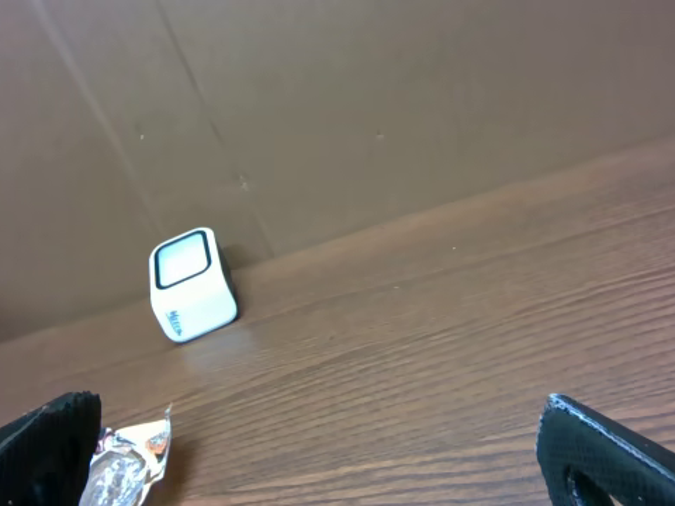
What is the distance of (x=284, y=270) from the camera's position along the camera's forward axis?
0.609 metres

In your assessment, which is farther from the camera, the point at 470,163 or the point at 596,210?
the point at 470,163

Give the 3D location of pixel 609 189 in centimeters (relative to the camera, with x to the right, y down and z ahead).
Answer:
(29.3, -6.9, 50.4)

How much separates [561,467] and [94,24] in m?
0.637

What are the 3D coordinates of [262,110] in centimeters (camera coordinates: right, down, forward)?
(-9.5, -18.0, 56.9)

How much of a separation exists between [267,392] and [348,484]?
5.08 inches

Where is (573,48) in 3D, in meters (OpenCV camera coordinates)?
(0.266, -0.232, 0.524)

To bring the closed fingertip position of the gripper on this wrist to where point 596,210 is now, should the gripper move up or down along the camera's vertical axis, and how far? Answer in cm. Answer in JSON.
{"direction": "up", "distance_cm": 7.8}

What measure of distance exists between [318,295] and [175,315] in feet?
0.543

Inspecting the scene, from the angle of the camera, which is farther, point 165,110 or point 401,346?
point 165,110

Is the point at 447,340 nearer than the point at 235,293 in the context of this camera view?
Yes

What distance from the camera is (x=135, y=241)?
665mm

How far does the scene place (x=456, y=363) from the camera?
356 mm

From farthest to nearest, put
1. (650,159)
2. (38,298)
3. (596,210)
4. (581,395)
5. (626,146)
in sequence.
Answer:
(38,298) > (626,146) > (650,159) > (596,210) > (581,395)

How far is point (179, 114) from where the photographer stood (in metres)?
0.576

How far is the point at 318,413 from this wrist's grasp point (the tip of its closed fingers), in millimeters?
279

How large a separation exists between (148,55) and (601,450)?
0.607 meters

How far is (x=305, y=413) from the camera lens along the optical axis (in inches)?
14.27

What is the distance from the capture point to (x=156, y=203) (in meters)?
0.635

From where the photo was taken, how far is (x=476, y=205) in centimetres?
57.8

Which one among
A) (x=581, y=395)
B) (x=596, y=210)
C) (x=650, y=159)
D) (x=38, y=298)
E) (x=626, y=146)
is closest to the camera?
(x=581, y=395)

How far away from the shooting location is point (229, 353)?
477 mm

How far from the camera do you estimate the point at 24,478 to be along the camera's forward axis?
2.79 inches

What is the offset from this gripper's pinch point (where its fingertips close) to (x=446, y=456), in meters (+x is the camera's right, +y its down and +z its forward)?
(0.073, 0.093, 0.194)

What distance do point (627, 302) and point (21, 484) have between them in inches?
15.20

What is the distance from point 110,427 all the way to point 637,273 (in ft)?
1.603

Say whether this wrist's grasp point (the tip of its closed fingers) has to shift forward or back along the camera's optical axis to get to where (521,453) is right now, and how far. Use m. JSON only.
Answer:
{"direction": "forward", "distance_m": 0.180}
